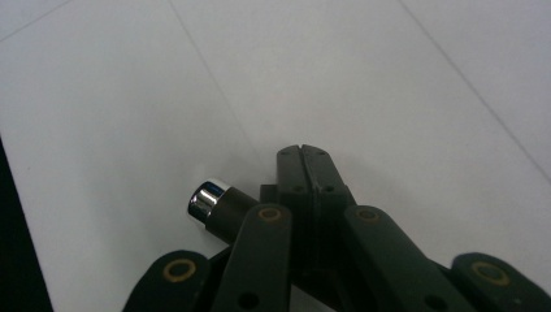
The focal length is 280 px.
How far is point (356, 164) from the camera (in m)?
0.117
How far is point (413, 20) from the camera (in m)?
0.125
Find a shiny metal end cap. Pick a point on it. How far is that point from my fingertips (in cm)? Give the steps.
Where the fingertips would meet: pixel (297, 172), depth: about 11.2 cm
Shiny metal end cap: pixel (207, 194), depth: about 8.6 cm
Forward = object depth - fingertip depth = 8.6 - 11.2 = -2.6 cm
Right of the fingertips: about -2.9 cm
Down from the fingertips: about 0.5 cm
Distance = sqrt(forward^2 + right^2 + down^2) = sqrt((-2.6)^2 + (-2.9)^2 + 0.5^2) = 3.9 cm
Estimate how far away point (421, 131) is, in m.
0.116
